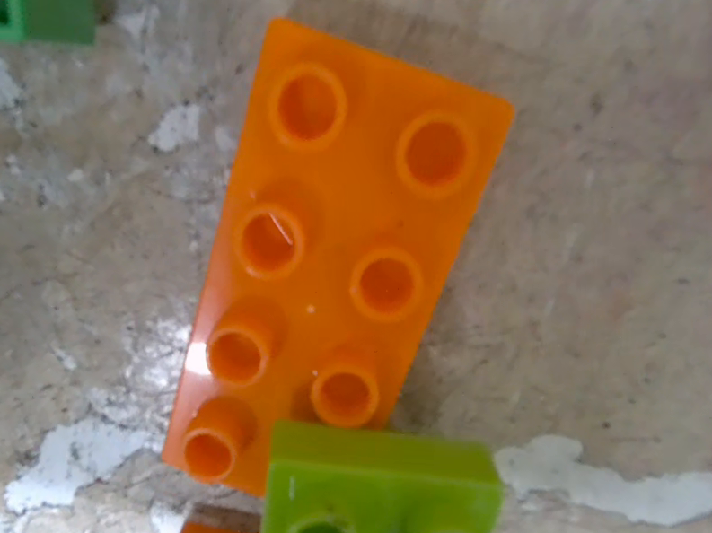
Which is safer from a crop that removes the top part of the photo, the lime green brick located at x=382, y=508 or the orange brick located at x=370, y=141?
the lime green brick

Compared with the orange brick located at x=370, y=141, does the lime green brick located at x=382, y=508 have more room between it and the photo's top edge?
yes

